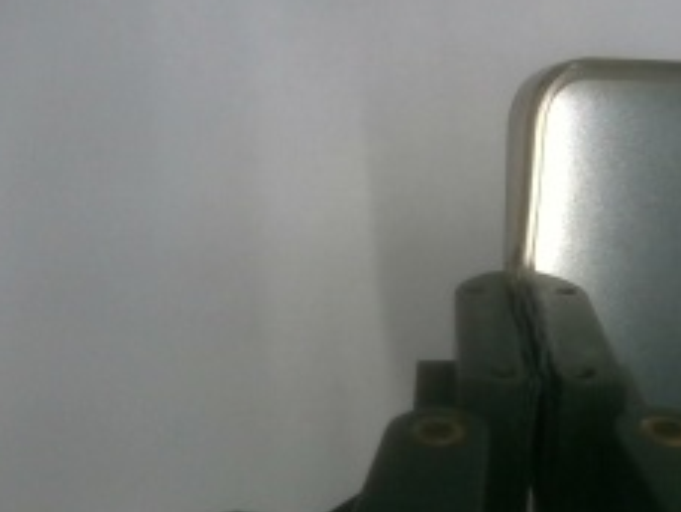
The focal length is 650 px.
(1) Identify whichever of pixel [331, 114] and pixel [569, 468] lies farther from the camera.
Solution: pixel [331, 114]
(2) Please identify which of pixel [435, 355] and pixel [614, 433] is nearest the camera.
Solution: pixel [614, 433]
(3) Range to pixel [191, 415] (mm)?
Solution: about 157mm
